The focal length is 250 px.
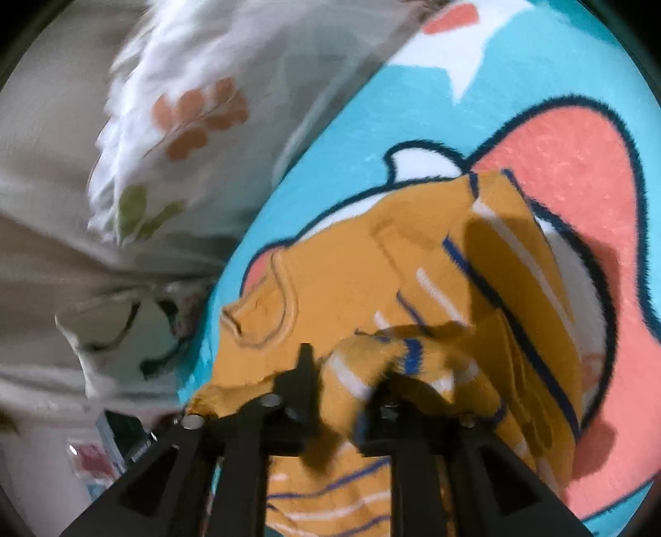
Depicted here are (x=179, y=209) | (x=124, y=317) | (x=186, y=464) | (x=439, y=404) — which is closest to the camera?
(x=186, y=464)

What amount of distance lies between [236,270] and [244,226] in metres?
0.058

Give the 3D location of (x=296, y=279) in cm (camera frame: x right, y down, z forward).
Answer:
(-2.4, -0.3, 19.7)

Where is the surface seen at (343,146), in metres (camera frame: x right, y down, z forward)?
(0.014, -0.112, 0.186)

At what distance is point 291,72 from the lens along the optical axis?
0.441 feet

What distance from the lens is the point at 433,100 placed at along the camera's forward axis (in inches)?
5.01

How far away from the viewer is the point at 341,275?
0.164 metres

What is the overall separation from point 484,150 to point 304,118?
0.471 ft

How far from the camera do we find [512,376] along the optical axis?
7.8cm

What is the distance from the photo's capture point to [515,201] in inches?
3.18

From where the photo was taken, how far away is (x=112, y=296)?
0.275 meters

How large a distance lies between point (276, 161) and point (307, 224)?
7.1 centimetres

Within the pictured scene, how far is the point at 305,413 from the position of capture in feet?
0.242

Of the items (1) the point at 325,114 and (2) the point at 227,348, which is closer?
(1) the point at 325,114

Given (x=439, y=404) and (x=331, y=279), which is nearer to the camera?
(x=439, y=404)

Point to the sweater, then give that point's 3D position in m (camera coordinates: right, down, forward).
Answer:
(351, 281), at (0.015, -0.001, 0.159)

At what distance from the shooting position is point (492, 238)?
8.5 cm

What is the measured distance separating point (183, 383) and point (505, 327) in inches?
26.66
